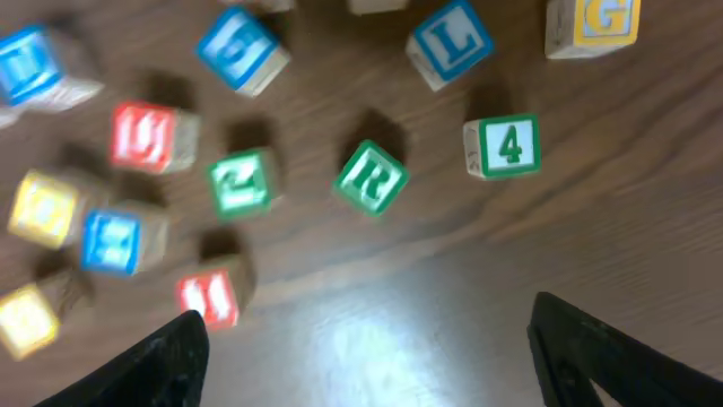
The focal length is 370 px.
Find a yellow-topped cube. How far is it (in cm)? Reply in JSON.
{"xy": [28, 320], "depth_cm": 20.7}
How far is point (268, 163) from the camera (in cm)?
20.0
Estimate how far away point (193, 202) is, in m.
0.224
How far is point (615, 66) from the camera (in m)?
0.204
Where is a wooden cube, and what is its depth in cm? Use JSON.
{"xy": [591, 24], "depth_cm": 17.3}
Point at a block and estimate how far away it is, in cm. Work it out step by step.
Position in the image: (242, 52)
Endpoints: (219, 75), (264, 29)
Apparent span = √((264 − 219)² + (75 − 29)²) = 64 px
True span ≈ 3.2 cm
Distance = focal length × true span ÷ apparent span = 370 × 3.2 ÷ 64 = 18.5 cm
